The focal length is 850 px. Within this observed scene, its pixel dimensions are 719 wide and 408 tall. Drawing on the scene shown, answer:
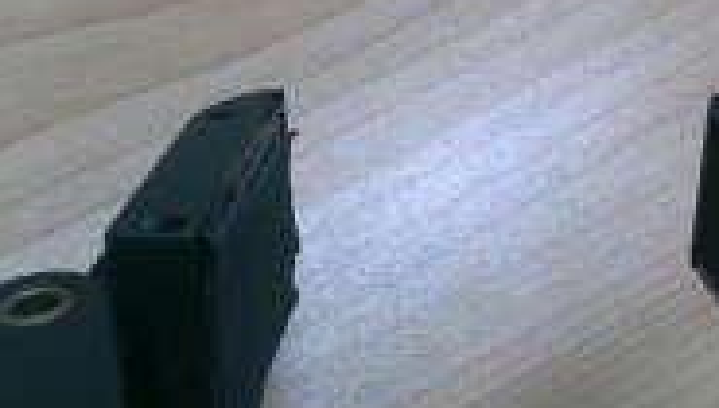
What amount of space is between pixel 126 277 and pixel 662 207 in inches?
3.79

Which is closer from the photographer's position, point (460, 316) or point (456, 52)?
point (460, 316)

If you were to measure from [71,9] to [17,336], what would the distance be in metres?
0.081

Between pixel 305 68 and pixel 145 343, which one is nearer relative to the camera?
pixel 145 343

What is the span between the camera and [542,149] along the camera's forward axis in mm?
141

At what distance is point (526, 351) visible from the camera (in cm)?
12.6

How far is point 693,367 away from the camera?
128 mm

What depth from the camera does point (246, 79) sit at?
138 mm

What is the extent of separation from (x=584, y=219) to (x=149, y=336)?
0.082 meters

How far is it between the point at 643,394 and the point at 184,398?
7.5 centimetres

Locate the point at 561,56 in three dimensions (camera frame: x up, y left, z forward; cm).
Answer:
(2.7, -3.7, 15.1)

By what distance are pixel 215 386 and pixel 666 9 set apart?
12.2 centimetres

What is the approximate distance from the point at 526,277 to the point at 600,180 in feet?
0.077

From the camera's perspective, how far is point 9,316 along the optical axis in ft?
0.241

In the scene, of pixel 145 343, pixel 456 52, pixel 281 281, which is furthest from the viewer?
pixel 456 52

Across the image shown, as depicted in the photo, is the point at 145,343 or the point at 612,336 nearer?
the point at 145,343

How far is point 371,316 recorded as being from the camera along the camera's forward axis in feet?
0.408

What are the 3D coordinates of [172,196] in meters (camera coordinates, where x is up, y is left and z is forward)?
(0.001, 0.017, 0.081)

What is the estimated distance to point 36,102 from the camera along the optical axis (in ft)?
0.429

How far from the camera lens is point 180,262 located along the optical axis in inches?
2.97

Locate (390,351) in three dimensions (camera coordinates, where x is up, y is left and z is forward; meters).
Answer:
(-0.021, -0.005, 0.123)

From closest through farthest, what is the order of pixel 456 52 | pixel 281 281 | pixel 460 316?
pixel 281 281
pixel 460 316
pixel 456 52

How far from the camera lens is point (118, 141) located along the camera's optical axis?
0.130 m
